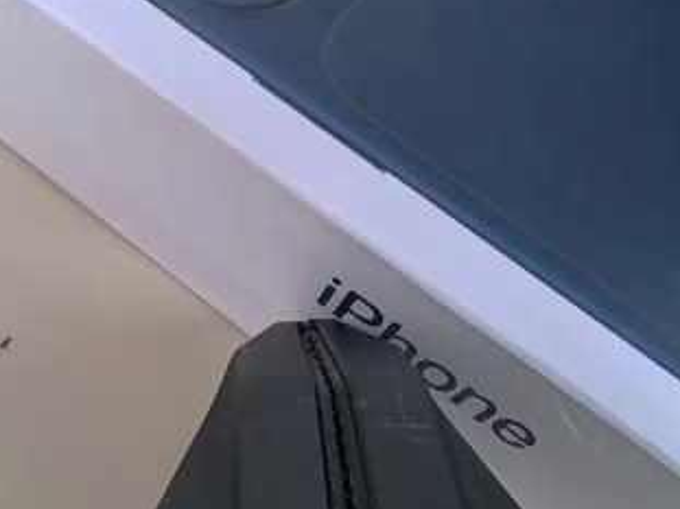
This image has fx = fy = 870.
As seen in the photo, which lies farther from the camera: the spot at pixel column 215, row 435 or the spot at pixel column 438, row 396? The spot at pixel column 438, row 396.
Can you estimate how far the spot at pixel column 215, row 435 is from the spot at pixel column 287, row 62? 0.040 m.
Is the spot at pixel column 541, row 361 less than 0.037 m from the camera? No.
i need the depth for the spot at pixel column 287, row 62 0.091 m.
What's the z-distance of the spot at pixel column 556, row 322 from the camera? 0.088 m.
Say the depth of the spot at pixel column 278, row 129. 0.088 m.
